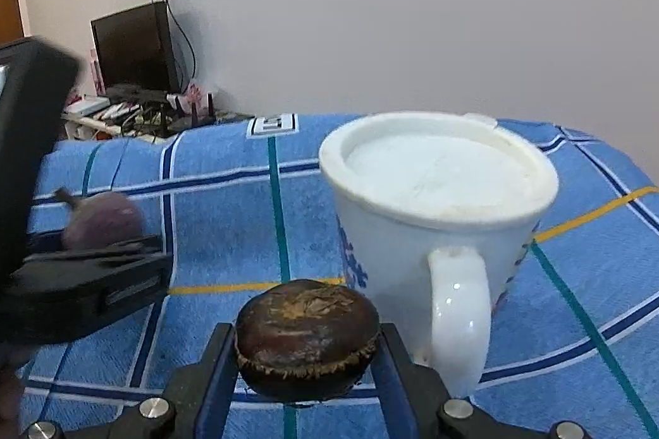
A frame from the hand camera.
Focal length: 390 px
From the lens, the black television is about 1.633 m away.
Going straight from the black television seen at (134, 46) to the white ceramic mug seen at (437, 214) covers 1.979 m.
